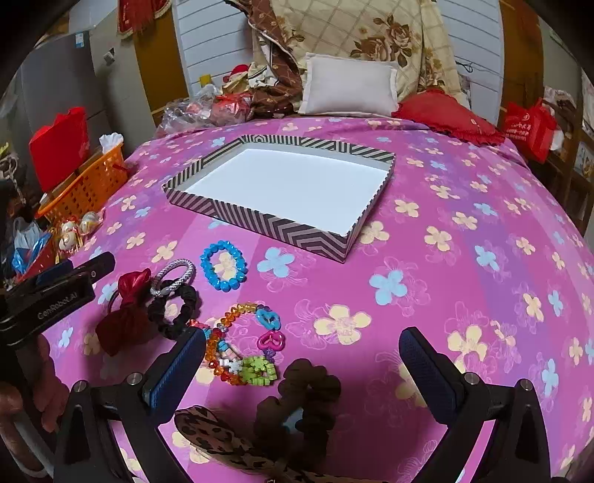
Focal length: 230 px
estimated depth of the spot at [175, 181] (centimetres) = 34.8
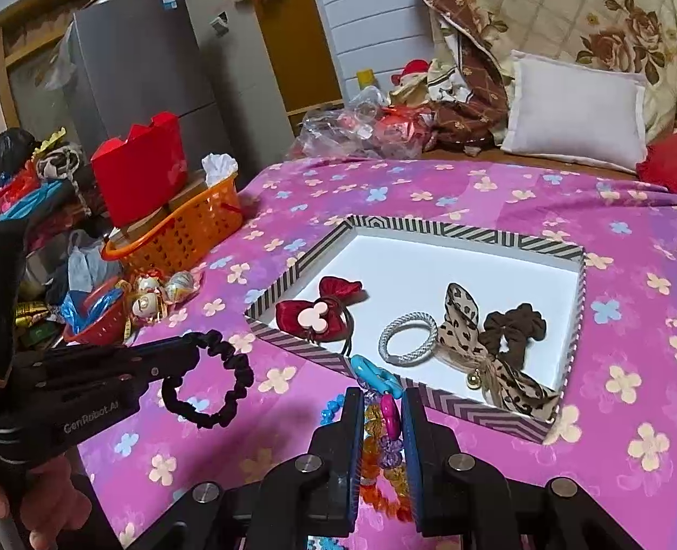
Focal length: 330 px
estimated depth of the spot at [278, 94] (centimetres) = 142.8
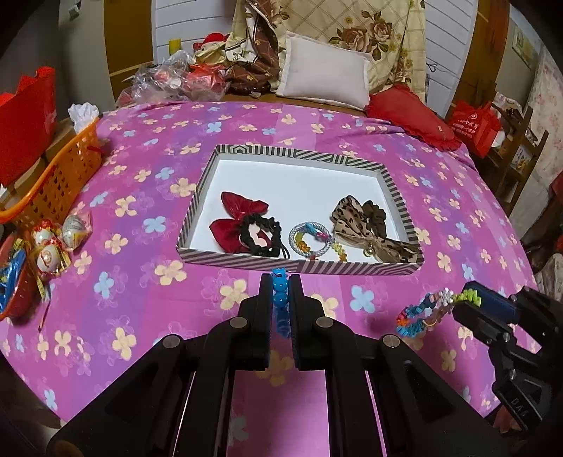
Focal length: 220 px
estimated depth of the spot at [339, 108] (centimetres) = 76.1
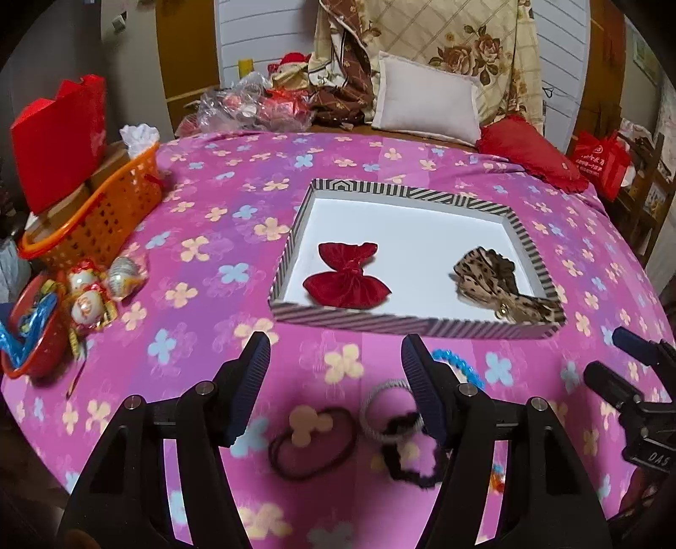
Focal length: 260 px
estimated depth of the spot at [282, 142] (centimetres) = 59.7
